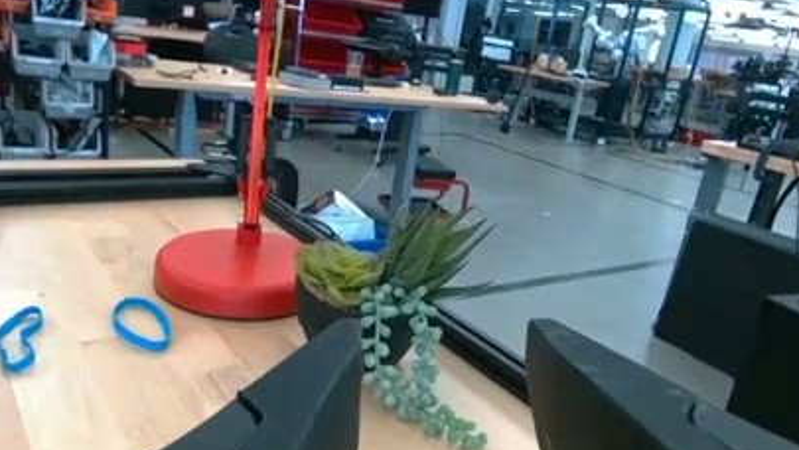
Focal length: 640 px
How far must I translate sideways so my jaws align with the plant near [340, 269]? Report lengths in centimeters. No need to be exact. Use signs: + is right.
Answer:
-4
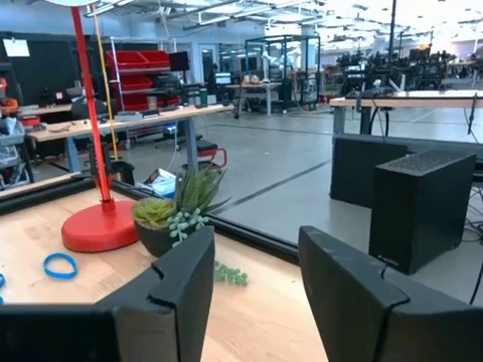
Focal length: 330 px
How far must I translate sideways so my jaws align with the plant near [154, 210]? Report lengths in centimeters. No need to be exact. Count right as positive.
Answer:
-10
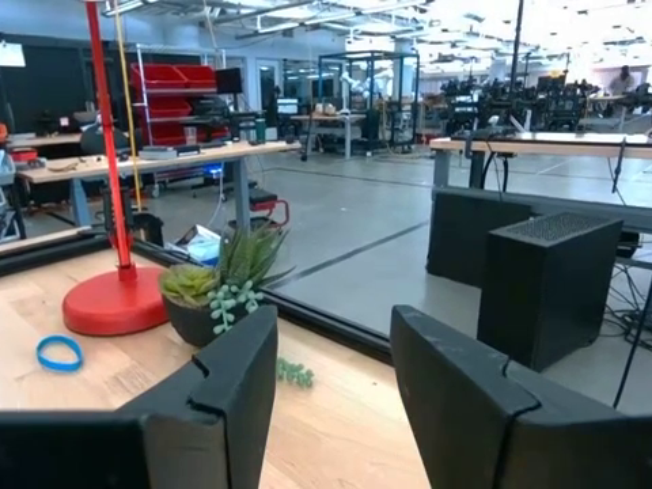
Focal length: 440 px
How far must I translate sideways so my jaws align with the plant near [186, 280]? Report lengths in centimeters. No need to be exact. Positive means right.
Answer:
-11
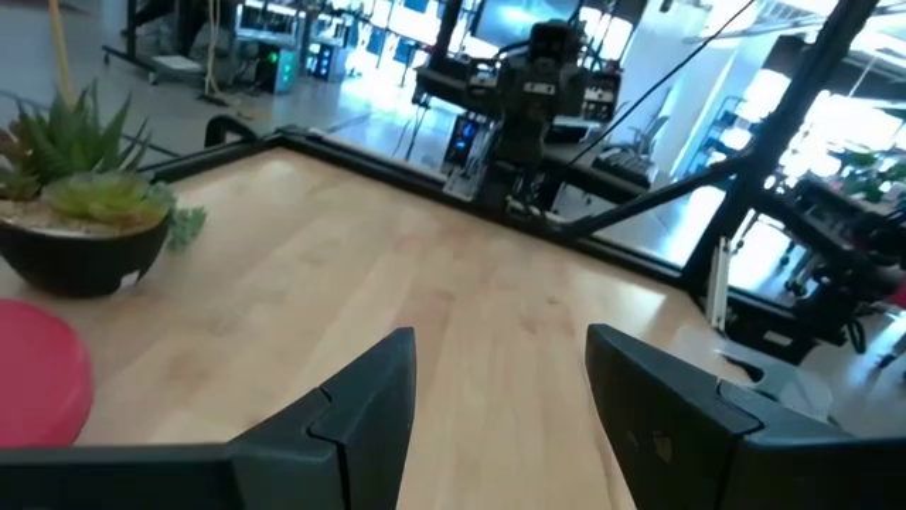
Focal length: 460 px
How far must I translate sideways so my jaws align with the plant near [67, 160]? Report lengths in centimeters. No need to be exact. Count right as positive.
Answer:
-27
